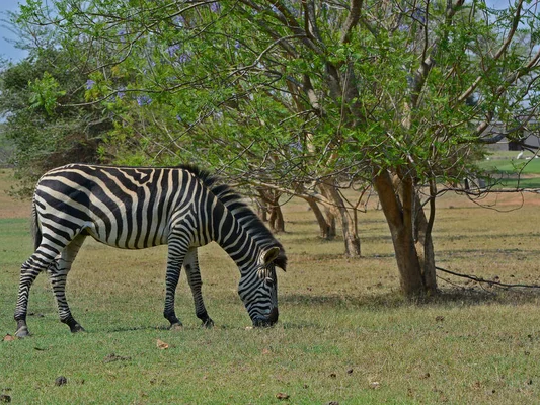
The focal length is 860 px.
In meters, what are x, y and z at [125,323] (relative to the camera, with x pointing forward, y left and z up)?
(11.43, 1.92, -1.61)

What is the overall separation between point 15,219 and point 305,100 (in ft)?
115

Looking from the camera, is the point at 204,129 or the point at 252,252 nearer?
the point at 252,252

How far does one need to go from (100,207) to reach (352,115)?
132 inches

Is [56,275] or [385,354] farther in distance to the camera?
[56,275]

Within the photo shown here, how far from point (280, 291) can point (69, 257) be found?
5.14m

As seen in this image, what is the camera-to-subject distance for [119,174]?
1103 centimetres

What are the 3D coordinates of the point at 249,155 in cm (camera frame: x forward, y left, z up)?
(1411, 33, 77)

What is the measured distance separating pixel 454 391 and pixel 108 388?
2.80 metres

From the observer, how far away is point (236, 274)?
18.6m

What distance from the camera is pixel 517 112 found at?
38.9 feet

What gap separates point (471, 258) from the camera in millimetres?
21253

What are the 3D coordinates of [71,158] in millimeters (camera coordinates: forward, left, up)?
(33288, 7678, 1704)

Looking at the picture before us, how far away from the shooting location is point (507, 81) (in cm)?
1120

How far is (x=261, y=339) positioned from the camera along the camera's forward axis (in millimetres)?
9384

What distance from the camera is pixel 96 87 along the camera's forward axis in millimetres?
11779

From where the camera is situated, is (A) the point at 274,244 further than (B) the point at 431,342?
Yes

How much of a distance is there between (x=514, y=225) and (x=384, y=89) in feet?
80.7

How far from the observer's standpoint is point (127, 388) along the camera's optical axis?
7093 millimetres

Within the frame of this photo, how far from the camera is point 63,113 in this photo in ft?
104

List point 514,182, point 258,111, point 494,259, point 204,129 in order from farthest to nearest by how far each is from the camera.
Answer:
point 514,182 → point 494,259 → point 204,129 → point 258,111

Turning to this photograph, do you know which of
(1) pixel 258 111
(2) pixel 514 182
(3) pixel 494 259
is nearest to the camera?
(1) pixel 258 111

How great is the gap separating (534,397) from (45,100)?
6605 mm
